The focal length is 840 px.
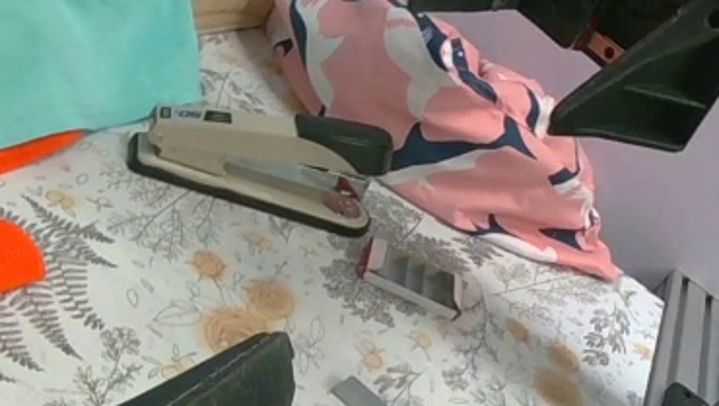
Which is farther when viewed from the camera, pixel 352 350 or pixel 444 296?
pixel 444 296

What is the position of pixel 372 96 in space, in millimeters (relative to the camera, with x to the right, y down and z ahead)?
(12, -77, 627)

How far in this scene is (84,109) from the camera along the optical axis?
1.720ft

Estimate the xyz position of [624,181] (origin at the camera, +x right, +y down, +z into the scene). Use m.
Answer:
(0.261, -0.022, 0.795)

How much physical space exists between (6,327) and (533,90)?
0.455 metres

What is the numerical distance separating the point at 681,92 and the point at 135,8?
38.0cm

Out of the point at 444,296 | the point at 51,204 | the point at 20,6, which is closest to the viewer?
the point at 51,204

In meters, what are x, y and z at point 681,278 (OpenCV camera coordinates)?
(0.322, 0.076, 0.794)

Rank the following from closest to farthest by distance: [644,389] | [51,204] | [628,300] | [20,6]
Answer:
1. [51,204]
2. [20,6]
3. [644,389]
4. [628,300]

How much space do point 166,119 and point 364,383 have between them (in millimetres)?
191

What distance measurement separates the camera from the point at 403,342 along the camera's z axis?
20.28 inches

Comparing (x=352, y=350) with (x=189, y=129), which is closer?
(x=352, y=350)

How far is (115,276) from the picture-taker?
454 mm

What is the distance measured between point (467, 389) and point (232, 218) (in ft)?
0.582

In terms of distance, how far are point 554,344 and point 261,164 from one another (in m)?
0.241

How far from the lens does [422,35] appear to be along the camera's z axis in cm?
59.0

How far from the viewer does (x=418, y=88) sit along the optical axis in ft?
1.972

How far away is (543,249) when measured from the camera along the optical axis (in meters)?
0.679

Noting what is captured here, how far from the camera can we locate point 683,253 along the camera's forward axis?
31.46 inches

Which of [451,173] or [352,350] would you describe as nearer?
[352,350]

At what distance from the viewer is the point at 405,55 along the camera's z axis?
1.957 ft

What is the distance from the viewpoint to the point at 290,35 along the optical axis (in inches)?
28.39

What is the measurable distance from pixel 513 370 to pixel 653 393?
138 millimetres
